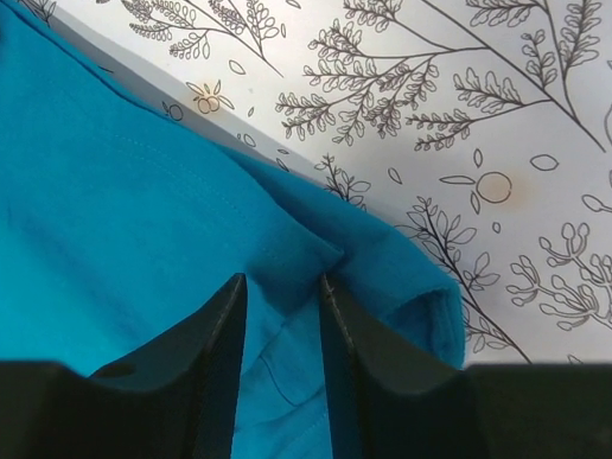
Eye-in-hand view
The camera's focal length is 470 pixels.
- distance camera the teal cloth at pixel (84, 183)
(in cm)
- 18.1 cm.
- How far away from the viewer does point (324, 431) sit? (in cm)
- Its depth is about 18.2 cm.
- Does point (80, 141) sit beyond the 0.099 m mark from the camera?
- Yes.
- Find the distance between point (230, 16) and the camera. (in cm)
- It's roughly 14.3 cm from the lens.
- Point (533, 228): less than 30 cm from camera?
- Yes.
